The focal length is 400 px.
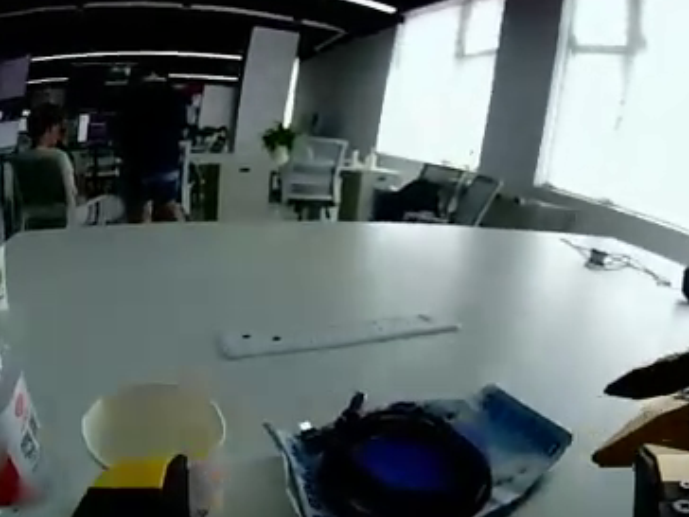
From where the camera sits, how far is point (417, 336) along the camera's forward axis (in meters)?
0.460

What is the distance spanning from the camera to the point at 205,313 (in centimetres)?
45.7

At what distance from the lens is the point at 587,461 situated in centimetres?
25.4

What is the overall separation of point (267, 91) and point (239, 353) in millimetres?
5526

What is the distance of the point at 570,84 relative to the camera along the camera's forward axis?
233.2cm

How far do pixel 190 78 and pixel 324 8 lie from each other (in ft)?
7.195

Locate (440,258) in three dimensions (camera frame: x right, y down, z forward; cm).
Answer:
(19.4, -0.1, 80.4)

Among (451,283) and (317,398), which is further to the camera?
(451,283)

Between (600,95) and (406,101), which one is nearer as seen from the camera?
(600,95)

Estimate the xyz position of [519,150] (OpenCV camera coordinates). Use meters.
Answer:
(1.285, -0.831, 2.731)

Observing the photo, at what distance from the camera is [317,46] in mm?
5692

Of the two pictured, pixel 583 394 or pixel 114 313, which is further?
pixel 114 313

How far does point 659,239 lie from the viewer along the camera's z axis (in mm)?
1764

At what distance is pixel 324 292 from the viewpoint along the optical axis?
0.559 metres

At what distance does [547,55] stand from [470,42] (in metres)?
1.004

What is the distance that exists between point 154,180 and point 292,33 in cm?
403.4

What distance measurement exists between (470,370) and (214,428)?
0.294 m

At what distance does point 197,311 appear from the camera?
45.9cm

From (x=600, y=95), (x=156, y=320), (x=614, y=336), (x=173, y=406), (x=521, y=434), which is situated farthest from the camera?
(x=600, y=95)

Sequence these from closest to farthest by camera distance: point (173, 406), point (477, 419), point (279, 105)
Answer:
point (173, 406), point (477, 419), point (279, 105)

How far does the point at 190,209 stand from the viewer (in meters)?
3.033

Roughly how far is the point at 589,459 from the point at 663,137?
2413 mm

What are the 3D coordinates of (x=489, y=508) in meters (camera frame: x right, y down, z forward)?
(0.085, 0.153, 0.200)
